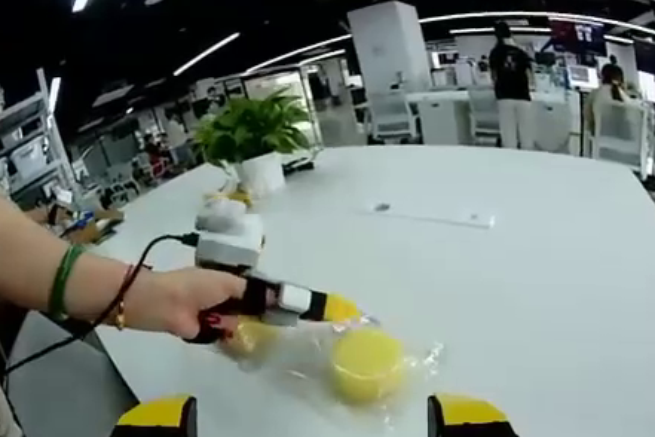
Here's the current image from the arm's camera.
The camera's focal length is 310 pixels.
If I add a logo on one half, which half keeps it off the green wristband, right or left?
a) right
b) left
a)
If you crop this photo from the top edge downward, is the green wristband the last of the two to be cut away, compared with the potted plant?
a) yes
b) no
a)
Rebuilding this photo as paper cutout layers, should the green wristband be placed behind the potted plant?
a) yes
b) no
b)
After applying np.flipud to the image, which would appear lower, the round yellow block at <369, 361> or the potted plant?
a) the round yellow block
b) the potted plant
b)
If I drag the round yellow block at <369, 361> straight away from the potted plant, which way does it move in the image, left or right?
a) right
b) left
a)
Suppose the green wristband was accidentally set down in the potted plant's spot. To return it, should it go right or left in this view?
a) left
b) right
a)
